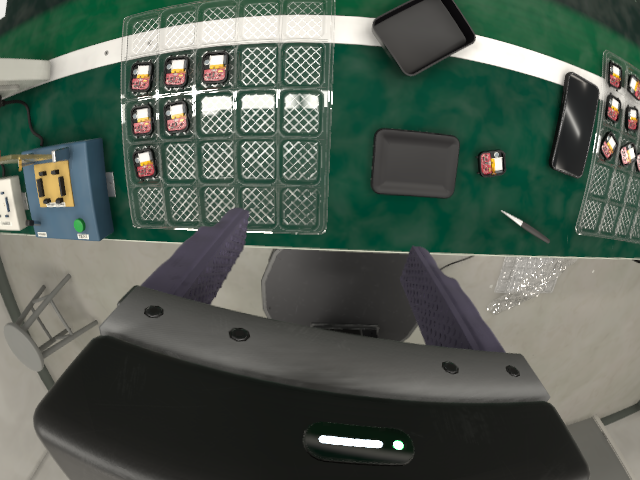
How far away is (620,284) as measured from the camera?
1.319m

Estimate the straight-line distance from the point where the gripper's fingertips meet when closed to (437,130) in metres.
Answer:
0.293

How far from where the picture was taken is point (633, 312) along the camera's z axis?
140.0 cm

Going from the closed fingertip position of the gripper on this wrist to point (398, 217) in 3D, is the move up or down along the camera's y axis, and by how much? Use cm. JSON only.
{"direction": "up", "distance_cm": 3.5}

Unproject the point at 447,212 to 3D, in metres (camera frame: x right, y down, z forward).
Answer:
(0.181, -0.039, 0.430)

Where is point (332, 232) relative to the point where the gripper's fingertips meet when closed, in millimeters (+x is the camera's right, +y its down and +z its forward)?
(13, -14, 260)

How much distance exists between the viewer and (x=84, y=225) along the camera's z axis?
15.73 inches

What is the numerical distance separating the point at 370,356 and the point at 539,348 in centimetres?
197.7

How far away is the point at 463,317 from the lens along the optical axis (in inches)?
4.53

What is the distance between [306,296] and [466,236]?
70.4 cm

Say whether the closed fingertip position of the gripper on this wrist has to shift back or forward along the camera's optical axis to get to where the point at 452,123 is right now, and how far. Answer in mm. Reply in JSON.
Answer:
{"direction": "forward", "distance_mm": 198}

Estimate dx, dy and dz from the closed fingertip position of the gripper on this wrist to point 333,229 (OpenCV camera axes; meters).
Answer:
(0.014, -0.018, 0.259)

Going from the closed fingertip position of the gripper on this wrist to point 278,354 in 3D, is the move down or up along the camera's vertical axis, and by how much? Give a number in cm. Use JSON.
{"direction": "down", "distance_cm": 2.0}

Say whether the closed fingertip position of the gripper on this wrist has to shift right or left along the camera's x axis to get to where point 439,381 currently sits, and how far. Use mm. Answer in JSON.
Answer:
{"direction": "right", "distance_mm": 23}

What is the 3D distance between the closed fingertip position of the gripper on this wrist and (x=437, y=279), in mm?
67

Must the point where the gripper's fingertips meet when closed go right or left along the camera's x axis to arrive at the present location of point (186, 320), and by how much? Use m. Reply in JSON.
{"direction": "left", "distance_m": 0.034}

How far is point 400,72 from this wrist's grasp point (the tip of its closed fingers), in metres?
0.286

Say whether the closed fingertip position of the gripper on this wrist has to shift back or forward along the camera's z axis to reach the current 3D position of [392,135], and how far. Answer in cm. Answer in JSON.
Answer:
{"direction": "forward", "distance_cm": 20.1}

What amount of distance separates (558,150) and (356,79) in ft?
1.047

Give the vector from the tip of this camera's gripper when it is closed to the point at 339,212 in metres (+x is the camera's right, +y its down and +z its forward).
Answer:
(0.022, -0.041, 0.249)
